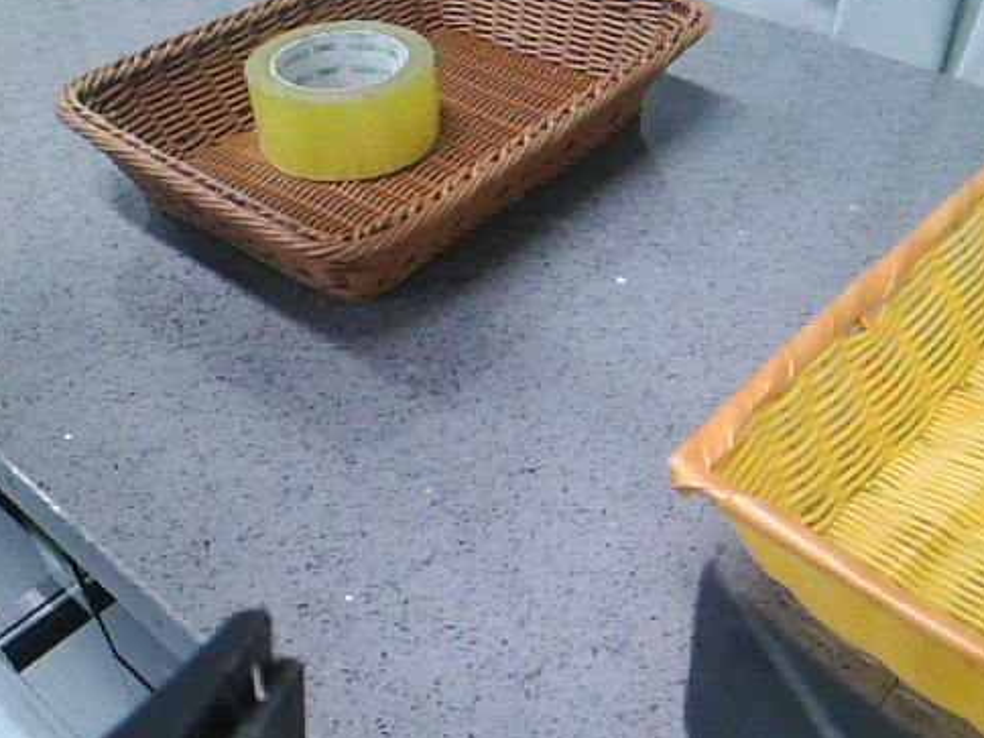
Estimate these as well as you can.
If you read the photo like a line of Hebrew text, does the yellow basket near (897,466) come after or before the middle?
[a] before
[b] after
[a] before

Suppose the left side of the image were blacked out. Would the part of the yellow basket near (897,466) be hidden?
[a] no
[b] yes
[a] no

